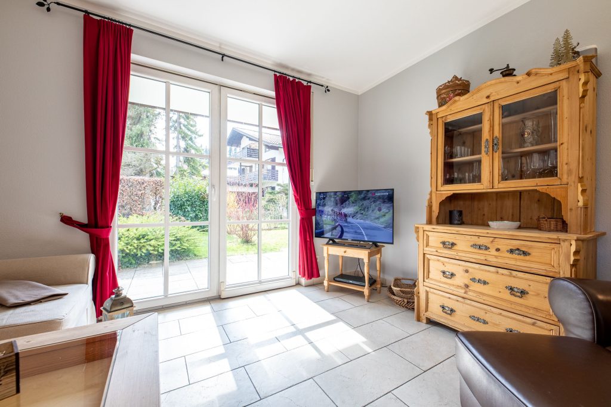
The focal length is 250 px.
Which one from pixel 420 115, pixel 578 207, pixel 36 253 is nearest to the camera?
pixel 578 207

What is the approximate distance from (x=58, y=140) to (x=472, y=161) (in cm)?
333

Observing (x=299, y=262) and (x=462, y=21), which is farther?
(x=299, y=262)

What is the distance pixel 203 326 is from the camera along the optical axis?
6.91ft

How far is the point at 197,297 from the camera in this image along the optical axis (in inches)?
103

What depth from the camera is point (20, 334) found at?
1.17m

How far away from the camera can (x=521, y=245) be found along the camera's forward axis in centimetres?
163

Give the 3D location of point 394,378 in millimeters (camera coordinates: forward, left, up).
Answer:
(1477, -521, -1031)

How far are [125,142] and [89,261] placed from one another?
109 centimetres

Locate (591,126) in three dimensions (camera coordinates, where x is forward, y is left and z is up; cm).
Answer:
(155, -176, 47)

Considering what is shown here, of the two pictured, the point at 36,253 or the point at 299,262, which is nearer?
the point at 36,253

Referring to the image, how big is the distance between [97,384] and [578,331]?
1.90m

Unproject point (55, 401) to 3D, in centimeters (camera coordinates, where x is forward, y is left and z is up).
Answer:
(76, 76, -60)

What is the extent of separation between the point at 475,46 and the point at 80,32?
136 inches

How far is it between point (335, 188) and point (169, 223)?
2046 millimetres

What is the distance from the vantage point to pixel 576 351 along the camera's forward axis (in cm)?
96

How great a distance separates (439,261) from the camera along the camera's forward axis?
2.08 m

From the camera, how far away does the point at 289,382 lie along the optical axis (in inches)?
57.1

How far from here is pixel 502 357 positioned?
91 cm

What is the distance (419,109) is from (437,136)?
2.40ft

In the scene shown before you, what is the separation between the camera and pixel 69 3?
6.59 ft

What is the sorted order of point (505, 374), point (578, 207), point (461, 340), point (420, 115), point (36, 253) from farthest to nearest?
1. point (420, 115)
2. point (36, 253)
3. point (578, 207)
4. point (461, 340)
5. point (505, 374)
